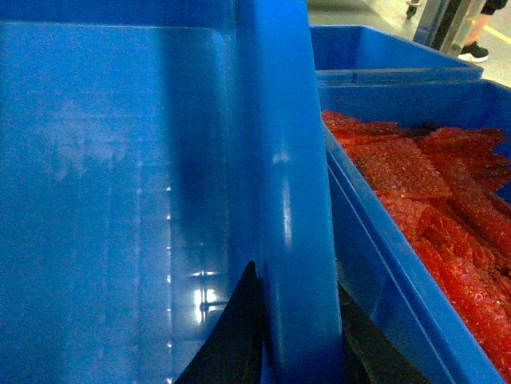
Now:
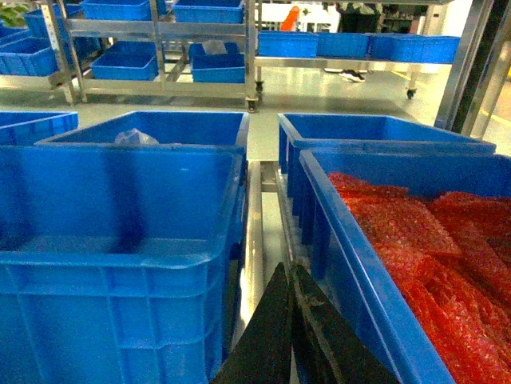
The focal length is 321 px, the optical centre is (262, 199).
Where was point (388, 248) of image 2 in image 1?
[386, 196]
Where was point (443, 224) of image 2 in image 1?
[433, 163]
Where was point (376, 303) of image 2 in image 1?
[408, 288]
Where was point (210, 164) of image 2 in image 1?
hidden
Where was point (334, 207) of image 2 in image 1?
[342, 169]
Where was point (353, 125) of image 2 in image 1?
[328, 38]
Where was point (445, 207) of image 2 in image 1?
[435, 143]
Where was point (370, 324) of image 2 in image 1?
[395, 299]
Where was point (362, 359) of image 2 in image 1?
on the gripper
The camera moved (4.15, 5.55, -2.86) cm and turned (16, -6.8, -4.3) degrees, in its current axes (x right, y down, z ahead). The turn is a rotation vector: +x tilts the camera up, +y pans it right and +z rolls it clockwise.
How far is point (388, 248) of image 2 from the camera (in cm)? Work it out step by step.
In image 1: (386, 196)
Lens distortion: small
Corrected for the turn = (386, 196) rotated by (-16, 6.8, 4.3) degrees = (435, 302)
Disparity in y = 302 - 248 = 54 px
Pixels from centre = 302 - 199 = 103 px
Depth = (focal length * move down - pixels from centre * move ahead) / disparity = (321 * 5.55 - 103 * (-2.86)) / 54 = (1781.55 - (-294.58)) / 54 = 2076.13 / 54 = 38.4 cm
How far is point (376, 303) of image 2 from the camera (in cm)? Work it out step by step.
In image 1: (408, 288)
Lens distortion: small
Corrected for the turn = (408, 288) rotated by (-16, 6.8, 4.3) degrees = (470, 422)
Disparity in y = 422 - 303 = 119 px
Pixels from centre = 422 - 199 = 223 px
Depth = (focal length * move down - pixels from centre * move ahead) / disparity = (321 * 5.55 - 223 * (-2.86)) / 119 = (1781.55 - (-637.78)) / 119 = 2419.33 / 119 = 20.3 cm
